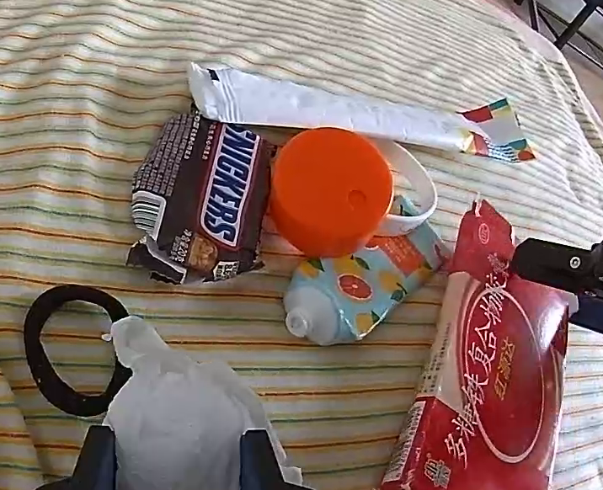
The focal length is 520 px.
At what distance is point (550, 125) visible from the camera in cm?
39.0

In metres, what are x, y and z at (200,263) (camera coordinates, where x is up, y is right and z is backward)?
(-0.006, -0.034, -0.175)

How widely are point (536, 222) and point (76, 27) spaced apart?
0.912 ft

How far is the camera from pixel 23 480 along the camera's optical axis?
4.63 inches

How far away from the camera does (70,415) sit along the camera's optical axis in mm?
133

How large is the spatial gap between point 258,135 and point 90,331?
0.107m

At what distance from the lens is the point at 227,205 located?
0.617ft

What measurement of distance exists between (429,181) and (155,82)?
0.133 metres

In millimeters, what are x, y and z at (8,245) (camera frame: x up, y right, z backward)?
(2, -94, -150)

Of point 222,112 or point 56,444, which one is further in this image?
point 222,112

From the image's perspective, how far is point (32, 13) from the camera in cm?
21.1

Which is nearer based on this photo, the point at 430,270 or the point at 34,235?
the point at 34,235

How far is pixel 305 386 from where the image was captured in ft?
0.574

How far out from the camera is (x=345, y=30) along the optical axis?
1.008 ft

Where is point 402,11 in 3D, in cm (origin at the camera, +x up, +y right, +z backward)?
(17.7, 8.5, -36.5)

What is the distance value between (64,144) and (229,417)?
0.126 m

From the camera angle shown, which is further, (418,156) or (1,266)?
(418,156)

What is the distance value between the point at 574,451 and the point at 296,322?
0.176m

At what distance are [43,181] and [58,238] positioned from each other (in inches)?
0.95

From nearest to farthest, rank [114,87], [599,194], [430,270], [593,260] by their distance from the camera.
[593,260] → [114,87] → [430,270] → [599,194]

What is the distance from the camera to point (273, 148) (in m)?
0.206

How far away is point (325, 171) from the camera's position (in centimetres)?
19.1

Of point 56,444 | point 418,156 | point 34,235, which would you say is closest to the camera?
point 56,444
